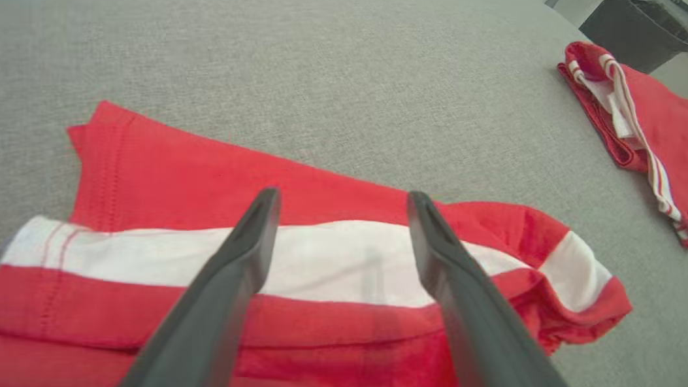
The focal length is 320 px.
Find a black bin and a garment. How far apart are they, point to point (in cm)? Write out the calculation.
Black bin: pixel (630, 26), depth ≈ 90.4 cm
Garment: pixel (660, 129), depth ≈ 30.7 cm
Gap across the image ≈ 69.5 cm
Depth gap = 90.4 - 30.7 = 59.7 cm
Straight-line distance = √(gap across the image² + depth gap²) = √(69.5² + 59.7²) = 91.6 cm
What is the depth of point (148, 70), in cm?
20.4
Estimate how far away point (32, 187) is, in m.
0.150
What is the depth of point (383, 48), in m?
0.284
